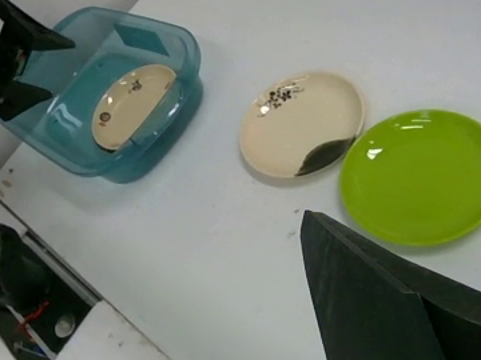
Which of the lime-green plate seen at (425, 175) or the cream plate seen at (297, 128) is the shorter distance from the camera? lime-green plate
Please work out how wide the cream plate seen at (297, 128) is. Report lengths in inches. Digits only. 5.9
